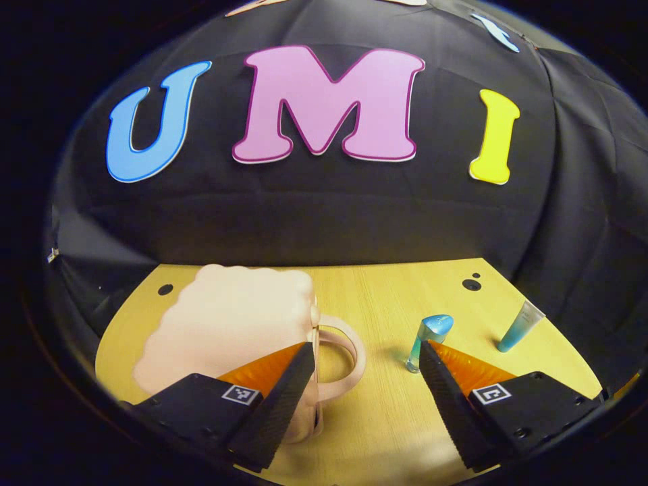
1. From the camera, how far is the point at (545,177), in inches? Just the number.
15
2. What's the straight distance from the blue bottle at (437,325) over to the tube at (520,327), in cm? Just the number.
18
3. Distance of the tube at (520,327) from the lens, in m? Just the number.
0.22
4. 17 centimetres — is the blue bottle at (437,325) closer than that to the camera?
no
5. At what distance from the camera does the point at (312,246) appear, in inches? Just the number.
21
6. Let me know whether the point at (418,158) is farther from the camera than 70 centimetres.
no
